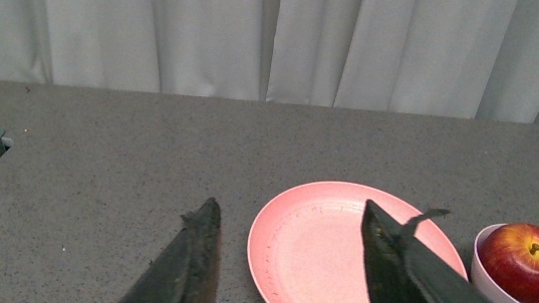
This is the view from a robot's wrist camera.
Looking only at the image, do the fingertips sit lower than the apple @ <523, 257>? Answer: No.
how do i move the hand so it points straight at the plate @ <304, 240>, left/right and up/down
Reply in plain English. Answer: The lateral and vertical move bringing the gripper in line with the plate @ <304, 240> is 53 mm right and 263 mm down.
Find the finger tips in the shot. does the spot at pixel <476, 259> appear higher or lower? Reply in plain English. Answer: In the shot, the spot at pixel <476, 259> appears lower than the finger tips.
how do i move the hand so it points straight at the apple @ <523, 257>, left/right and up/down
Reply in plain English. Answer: The lateral and vertical move bringing the gripper in line with the apple @ <523, 257> is 254 mm right and 223 mm down.
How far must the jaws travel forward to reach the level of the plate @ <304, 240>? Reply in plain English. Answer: Ignoring sideways offset, the plate @ <304, 240> is ahead of the fingertips along the gripper's pointing direction by 259 mm.
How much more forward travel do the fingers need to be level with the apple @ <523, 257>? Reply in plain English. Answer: Moving straight along its axis, the tool tip reaches the level of the apple @ <523, 257> after 194 mm.
